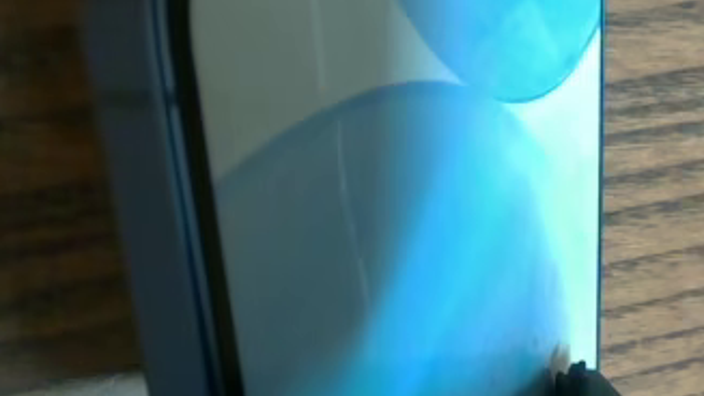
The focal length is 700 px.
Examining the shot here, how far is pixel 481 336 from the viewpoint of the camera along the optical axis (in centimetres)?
7.7

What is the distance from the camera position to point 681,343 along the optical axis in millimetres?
120

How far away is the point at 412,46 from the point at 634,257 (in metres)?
0.069

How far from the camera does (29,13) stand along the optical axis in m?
0.086

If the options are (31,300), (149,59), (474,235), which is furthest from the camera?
(31,300)

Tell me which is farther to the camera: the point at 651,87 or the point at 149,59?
the point at 651,87

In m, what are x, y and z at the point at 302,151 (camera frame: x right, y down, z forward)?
(-0.004, -0.004, 0.058)

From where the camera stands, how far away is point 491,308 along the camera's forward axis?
7.7 centimetres

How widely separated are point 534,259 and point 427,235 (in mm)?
19

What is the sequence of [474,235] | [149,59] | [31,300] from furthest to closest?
[31,300], [474,235], [149,59]

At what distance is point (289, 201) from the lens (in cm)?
5.7

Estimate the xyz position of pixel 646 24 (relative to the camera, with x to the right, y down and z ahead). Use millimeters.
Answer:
(45, -26, 101)

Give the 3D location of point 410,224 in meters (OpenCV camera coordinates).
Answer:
(0.006, 0.003, 0.067)

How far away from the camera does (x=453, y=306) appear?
7.3 centimetres

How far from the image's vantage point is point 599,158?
0.288 ft

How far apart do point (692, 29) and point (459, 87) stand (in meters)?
0.056

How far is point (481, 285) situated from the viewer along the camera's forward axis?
0.247 feet

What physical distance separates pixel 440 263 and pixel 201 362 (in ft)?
0.085

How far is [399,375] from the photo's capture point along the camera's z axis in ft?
0.229

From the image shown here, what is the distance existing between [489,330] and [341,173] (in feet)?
0.095

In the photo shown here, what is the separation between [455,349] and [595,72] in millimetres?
37

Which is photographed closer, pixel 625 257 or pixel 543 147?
pixel 543 147

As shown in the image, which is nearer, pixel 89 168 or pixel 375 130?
pixel 375 130
